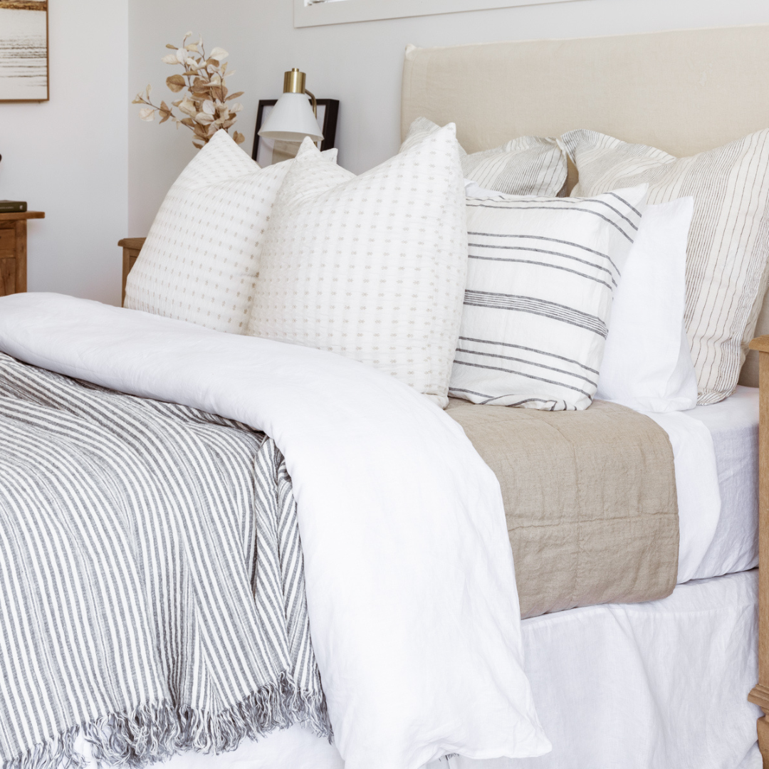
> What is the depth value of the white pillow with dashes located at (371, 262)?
9.5 ft or so.
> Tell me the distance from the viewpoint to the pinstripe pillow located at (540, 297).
The depth is 9.6 ft.
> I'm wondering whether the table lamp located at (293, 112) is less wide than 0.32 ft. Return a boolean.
False
